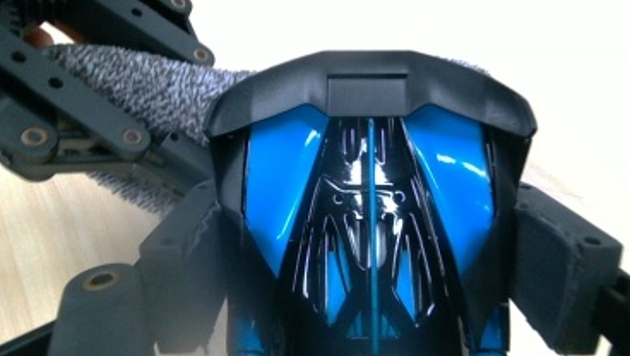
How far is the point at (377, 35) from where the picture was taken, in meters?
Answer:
About 0.311 meters
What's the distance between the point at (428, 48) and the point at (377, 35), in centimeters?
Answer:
About 4.5 centimeters
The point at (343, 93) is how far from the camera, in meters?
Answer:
About 0.077 meters
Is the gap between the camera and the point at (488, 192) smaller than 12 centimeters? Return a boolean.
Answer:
True
